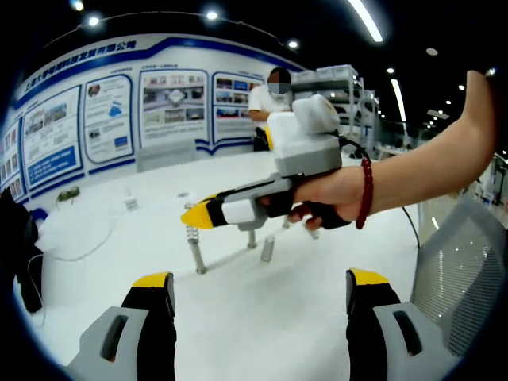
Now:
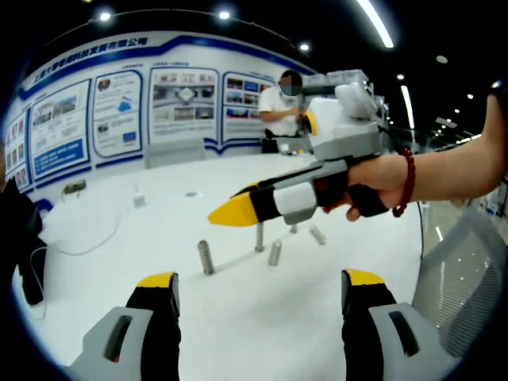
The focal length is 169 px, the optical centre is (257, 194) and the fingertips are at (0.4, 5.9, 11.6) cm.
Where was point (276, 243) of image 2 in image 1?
[269, 239]
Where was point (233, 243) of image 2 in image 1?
[225, 240]
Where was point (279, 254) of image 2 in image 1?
[272, 250]
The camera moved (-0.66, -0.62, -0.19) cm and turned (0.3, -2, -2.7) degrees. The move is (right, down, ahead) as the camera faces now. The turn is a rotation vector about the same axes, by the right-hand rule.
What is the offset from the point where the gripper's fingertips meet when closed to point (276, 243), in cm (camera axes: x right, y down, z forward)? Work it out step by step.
Same point in image 1: (269, 239)
Lens distortion: small
With the camera's turn undone = (269, 239) rotated by (-0.3, 2, 2.7) degrees = (273, 241)
Parallax in x = 273 - 276 = -3 px, too small to triangulate
Estimated depth ≈ 29.2 cm
Right of the camera ≈ 3.4 cm
Down from the camera ≈ 8.7 cm
From the fingertips = (right, down, depth) - fingertips = (3.4, 8.7, 29.2) - (0.4, 5.9, 11.6) = (3.0, 2.8, 17.6) cm
Would closing now pinch that exact spot? no
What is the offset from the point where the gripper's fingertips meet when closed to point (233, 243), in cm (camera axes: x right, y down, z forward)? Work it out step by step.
Same point in image 1: (225, 240)
Lens distortion: small
With the camera's turn undone = (225, 240) rotated by (-0.3, 2, 2.7) degrees = (229, 239)
Parallax in x = 229 - 233 = -4 px, too small to triangulate
Estimated depth ≈ 29.8 cm
Right of the camera ≈ -4.3 cm
Down from the camera ≈ 8.9 cm
From the fingertips = (right, down, depth) - fingertips = (-4.3, 8.9, 29.8) - (0.4, 5.9, 11.6) = (-4.7, 3.0, 18.2) cm
Would closing now pinch that exact spot? no
